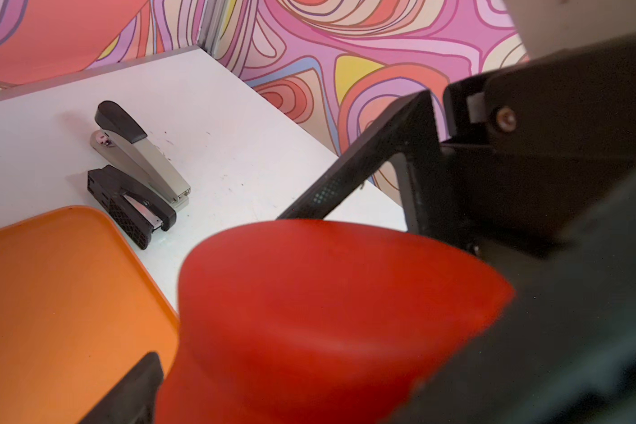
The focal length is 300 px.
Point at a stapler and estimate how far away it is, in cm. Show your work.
Position in the image: (137, 208)
Edges: (99, 169), (157, 229)
Span in pixels = √((157 - 99)² + (229 - 169)²) = 83 px
Actual span ≈ 9.8 cm
Depth = focal length · actual span / span in pixels = 300 · 9.8 / 83 = 35.4 cm
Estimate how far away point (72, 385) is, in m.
0.252
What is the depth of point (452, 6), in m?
0.509
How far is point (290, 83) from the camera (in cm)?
70.8
